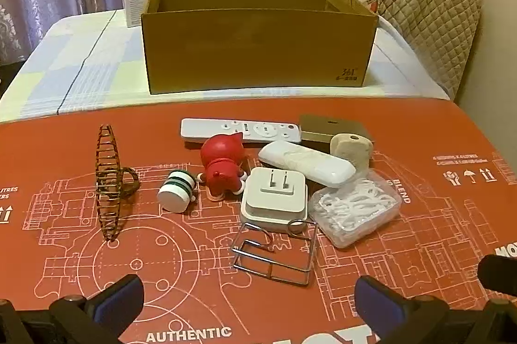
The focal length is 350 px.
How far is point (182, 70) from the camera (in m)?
0.45
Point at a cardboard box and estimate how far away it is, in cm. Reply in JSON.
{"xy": [213, 32], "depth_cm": 41.6}
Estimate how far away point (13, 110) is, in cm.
44.5
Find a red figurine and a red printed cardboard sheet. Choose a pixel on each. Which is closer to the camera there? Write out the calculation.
Red figurine: pixel (224, 155), depth ≈ 34.5 cm
Red printed cardboard sheet: pixel (20, 235), depth ≈ 30.1 cm
Depths: 30.1 < 34.5
Closer to the camera: red printed cardboard sheet
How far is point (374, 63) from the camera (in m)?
0.59
